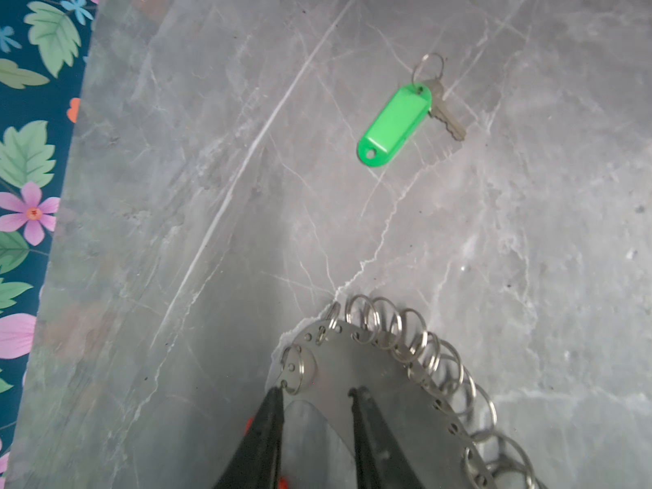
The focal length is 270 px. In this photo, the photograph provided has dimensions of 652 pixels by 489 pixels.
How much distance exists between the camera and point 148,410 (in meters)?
0.190

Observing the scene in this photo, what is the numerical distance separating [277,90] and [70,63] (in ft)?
1.093

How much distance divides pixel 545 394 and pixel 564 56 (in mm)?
140

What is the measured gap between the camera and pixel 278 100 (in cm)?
19.2

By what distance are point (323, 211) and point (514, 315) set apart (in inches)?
4.14

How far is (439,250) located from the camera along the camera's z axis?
0.446 ft

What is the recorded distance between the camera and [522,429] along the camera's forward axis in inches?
4.44

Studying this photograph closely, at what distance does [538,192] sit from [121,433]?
29.7cm

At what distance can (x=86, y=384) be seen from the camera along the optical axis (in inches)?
8.66

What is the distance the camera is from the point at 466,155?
5.46 inches

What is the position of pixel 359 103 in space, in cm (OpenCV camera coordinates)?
(2.0, -8.0, 16.7)

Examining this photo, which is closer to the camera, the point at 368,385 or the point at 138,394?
the point at 368,385

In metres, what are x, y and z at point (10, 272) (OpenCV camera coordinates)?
(-0.332, 0.027, 0.277)

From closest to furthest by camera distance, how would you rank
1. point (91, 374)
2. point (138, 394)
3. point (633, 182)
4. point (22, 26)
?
point (633, 182), point (138, 394), point (91, 374), point (22, 26)

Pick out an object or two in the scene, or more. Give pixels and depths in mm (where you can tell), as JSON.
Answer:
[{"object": "counter", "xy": [536, 254], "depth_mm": 121}, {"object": "keyring", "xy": [397, 122]}]

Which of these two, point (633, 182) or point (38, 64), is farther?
point (38, 64)

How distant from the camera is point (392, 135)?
0.153 m

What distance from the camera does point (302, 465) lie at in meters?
0.143
